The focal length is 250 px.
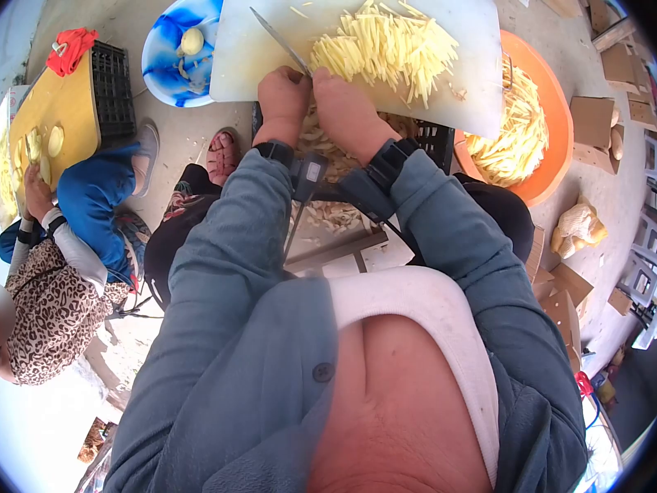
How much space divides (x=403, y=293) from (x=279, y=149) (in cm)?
21.3

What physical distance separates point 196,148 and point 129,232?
0.346 metres

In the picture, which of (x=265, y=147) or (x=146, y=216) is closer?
(x=265, y=147)

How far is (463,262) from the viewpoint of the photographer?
0.249 meters

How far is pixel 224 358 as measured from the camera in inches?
6.20

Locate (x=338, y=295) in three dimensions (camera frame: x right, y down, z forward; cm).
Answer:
(0.8, 4.1, 20.8)

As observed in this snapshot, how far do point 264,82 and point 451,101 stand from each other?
0.327m

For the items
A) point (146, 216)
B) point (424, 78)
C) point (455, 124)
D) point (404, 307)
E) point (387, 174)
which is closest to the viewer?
point (404, 307)

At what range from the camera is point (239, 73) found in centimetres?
33.5

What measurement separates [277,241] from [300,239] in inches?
18.92

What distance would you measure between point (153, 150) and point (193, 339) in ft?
2.282

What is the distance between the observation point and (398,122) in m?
0.520

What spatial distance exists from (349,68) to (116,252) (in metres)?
0.648

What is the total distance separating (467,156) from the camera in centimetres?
48.7

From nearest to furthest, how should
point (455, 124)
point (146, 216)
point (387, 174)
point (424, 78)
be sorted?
point (387, 174), point (424, 78), point (455, 124), point (146, 216)

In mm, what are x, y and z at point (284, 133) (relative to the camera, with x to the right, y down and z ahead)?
(-54, -141, 290)

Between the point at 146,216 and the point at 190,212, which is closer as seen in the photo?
the point at 190,212

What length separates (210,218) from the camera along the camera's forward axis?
0.266m

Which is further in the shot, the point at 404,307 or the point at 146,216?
the point at 146,216

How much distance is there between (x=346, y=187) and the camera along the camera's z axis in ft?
0.862

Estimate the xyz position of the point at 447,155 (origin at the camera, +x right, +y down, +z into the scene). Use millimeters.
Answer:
(231, -173, 425)

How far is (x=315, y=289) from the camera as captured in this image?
218mm

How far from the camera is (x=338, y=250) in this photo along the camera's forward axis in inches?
29.71
